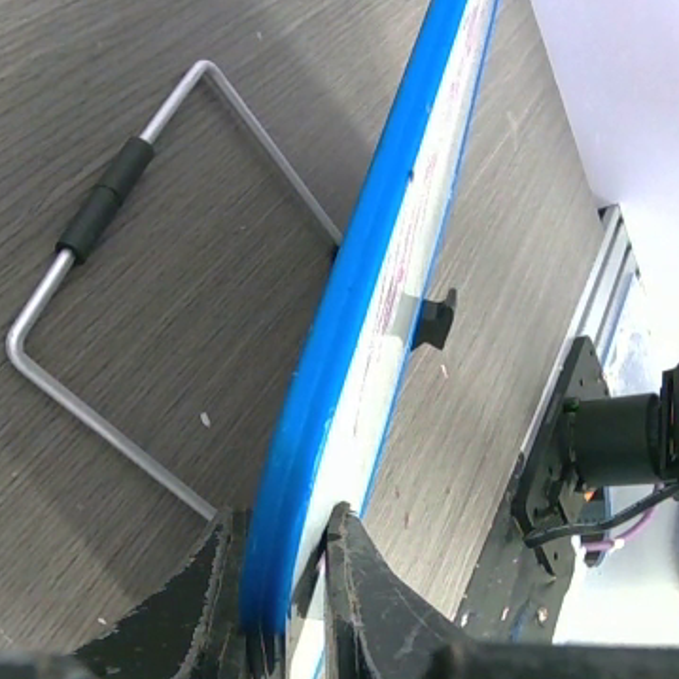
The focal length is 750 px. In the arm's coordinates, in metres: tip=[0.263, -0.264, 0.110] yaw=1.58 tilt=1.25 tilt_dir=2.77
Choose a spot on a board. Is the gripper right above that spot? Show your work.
Board: pixel (330, 432)
Spot straight below the gripper: (29, 543)
Error right in the picture: about -0.033 m (measured in the arm's xy plane; from this camera angle, the point appears right of the landing spot)
Error up in the picture: about 0.008 m
Picture right, in the arm's axes = (cos(yaw), sin(yaw)) = (cos(1.58), sin(1.58)) = (-0.009, 1.000)
Picture up, in the arm's axes = (-sin(yaw), cos(yaw)) = (-1.000, -0.009)
Move = error right * picture right + error up * picture up = -0.033 * (-0.009, 1.000) + 0.008 * (-1.000, -0.009) = (-0.008, -0.033) m
Goal = tip + move = (0.263, -0.264) + (-0.008, -0.033) = (0.255, -0.297) m
Distance to move = sqrt((-0.008)^2 + (-0.033)^2) = 0.034 m
Lined up (within 0.02 m)? 0.034 >= 0.02, so no
